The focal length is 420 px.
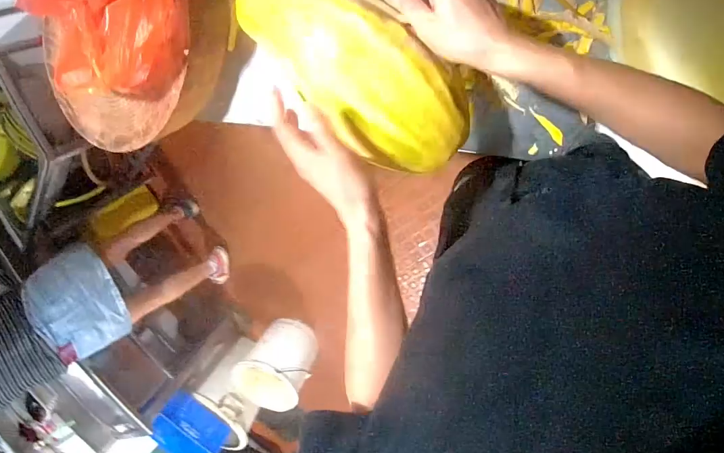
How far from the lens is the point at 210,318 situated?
215.7 cm

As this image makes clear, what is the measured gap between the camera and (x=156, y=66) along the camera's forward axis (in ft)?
1.676

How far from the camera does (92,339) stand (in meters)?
1.186

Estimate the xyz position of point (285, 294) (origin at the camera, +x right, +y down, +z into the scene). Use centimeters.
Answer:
(-35.9, 32.4, 192.0)

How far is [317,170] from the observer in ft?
1.346

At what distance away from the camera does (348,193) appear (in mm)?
412

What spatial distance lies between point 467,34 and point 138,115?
52.2 cm

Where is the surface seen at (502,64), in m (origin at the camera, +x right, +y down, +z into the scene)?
(0.116, -0.130, 0.307)

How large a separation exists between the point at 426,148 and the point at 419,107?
0.046 meters

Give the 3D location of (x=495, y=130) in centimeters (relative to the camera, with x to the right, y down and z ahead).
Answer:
(18.5, -13.0, 54.2)

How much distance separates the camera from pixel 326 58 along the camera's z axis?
1.253 ft

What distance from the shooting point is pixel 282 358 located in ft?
5.788

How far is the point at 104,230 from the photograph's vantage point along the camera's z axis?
178.2 centimetres

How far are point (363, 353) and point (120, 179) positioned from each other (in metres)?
1.743

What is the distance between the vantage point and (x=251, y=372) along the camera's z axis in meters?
1.795
